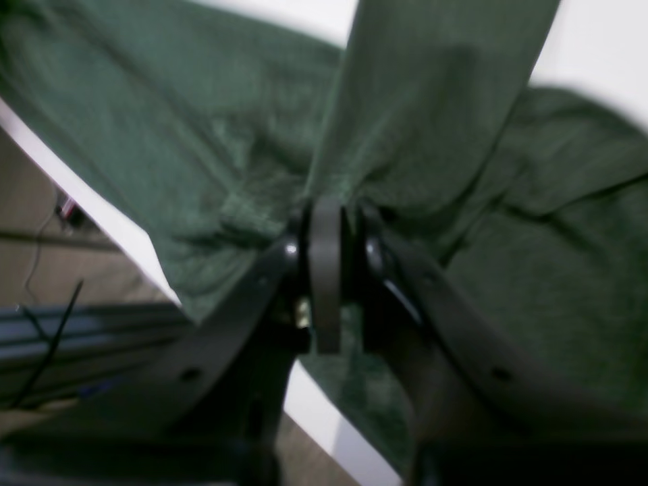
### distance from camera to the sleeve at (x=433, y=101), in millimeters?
213 mm

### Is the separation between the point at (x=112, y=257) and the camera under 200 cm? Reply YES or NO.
YES

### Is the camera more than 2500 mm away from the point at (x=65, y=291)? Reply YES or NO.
NO

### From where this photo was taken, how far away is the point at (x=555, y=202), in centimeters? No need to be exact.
18 cm

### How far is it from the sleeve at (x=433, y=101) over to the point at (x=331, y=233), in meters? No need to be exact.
0.15 m

